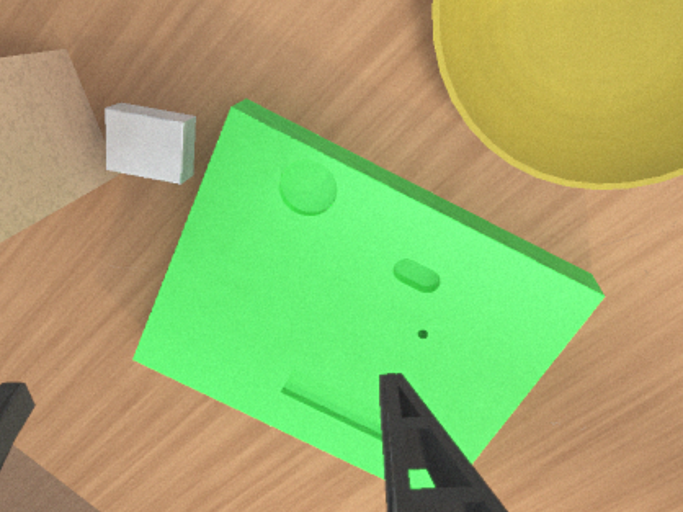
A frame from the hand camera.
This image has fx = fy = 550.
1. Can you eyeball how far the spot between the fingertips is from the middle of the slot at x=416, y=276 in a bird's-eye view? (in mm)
81
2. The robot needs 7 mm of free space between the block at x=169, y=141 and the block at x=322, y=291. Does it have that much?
Yes.
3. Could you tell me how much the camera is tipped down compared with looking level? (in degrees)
63
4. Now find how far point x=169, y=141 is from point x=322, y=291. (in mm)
118
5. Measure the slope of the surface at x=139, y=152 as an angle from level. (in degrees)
0
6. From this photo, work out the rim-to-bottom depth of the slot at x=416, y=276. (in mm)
8
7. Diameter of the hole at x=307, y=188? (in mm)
31
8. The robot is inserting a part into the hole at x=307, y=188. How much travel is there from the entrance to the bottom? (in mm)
6
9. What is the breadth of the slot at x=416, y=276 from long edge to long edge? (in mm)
15
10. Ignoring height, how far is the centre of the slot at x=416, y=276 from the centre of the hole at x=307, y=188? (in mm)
76
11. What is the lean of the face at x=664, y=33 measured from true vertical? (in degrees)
89
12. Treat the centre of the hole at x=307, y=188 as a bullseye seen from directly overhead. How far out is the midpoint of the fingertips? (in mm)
30
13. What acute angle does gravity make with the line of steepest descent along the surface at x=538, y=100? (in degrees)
57
